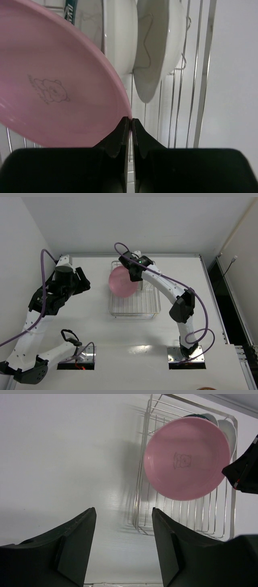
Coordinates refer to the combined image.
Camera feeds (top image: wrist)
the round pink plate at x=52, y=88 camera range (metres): 0.183
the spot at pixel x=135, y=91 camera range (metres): 0.340
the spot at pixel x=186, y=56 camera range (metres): 0.345
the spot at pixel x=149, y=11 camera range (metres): 0.180
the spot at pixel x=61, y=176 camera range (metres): 0.030
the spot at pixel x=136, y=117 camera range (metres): 0.351
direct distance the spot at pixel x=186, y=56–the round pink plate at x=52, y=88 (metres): 0.278
